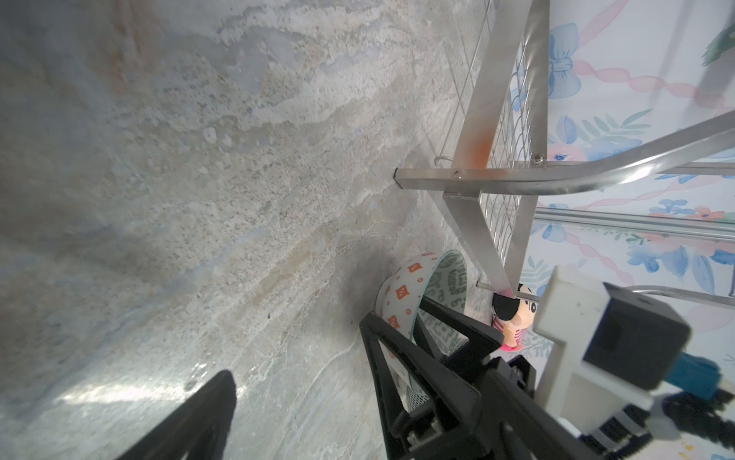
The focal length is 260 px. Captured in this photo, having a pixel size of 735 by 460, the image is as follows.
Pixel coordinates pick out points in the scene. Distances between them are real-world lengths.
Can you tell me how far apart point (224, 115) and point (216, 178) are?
0.027 metres

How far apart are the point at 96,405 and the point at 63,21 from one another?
0.413ft

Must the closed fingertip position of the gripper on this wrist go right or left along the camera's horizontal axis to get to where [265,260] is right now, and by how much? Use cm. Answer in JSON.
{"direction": "left", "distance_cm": 5.4}

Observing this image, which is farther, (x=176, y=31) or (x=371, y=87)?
(x=371, y=87)

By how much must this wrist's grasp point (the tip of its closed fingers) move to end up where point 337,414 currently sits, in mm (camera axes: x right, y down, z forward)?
(-21, 94, 128)

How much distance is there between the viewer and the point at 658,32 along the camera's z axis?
15.18 inches

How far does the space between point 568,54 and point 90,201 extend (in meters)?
0.651

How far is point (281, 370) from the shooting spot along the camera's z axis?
16.8 centimetres

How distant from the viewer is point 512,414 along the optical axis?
7.7cm

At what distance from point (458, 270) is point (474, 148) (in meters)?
0.108

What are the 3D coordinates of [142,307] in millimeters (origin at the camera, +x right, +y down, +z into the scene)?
(-91, 28, 106)

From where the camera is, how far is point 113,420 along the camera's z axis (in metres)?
0.104

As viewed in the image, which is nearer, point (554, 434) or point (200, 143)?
point (554, 434)

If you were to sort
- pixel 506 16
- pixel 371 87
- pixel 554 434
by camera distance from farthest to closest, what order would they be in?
pixel 506 16
pixel 371 87
pixel 554 434

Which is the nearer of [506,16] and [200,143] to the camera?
[200,143]

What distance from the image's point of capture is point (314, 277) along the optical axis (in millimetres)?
177

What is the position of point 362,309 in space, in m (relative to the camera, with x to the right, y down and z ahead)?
(0.001, 0.061, 0.227)

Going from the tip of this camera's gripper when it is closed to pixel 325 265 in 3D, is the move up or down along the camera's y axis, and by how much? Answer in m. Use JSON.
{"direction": "up", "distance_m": 0.031}

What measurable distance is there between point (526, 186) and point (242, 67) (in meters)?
0.181

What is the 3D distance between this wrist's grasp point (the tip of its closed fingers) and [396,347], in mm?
78

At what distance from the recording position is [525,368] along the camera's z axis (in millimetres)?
184

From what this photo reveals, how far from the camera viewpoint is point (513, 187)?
179 millimetres

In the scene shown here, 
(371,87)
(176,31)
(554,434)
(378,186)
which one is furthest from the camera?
(378,186)

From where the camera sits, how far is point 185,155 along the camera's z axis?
0.360 ft

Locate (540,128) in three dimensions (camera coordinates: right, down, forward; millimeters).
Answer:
(327, -182, 469)

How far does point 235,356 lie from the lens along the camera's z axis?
0.141 m

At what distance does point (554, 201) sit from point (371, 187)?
0.840 m
